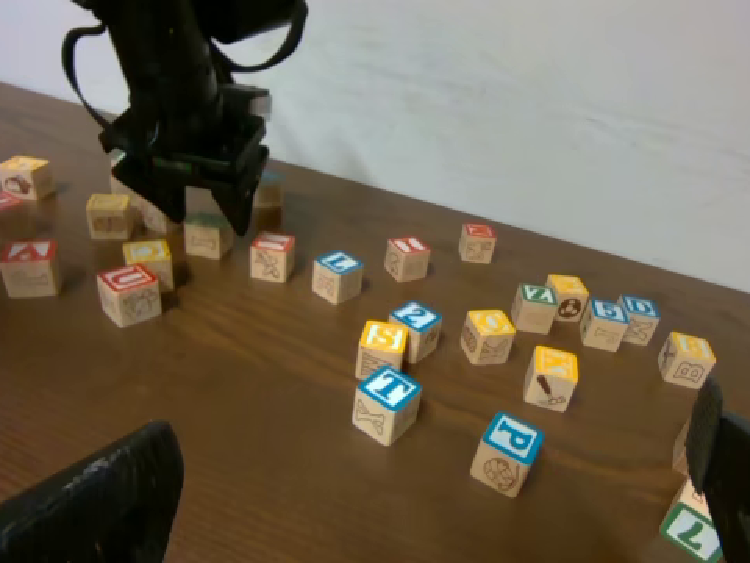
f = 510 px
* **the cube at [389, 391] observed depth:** 30.2 cm.
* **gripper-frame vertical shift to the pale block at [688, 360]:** Down by 15.5 cm.
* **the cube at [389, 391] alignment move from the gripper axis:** Left by 2.6 cm, down by 11.5 cm.
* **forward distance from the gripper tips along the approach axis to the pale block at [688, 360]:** 26.9 cm.
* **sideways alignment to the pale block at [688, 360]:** Right by 20.3 cm.
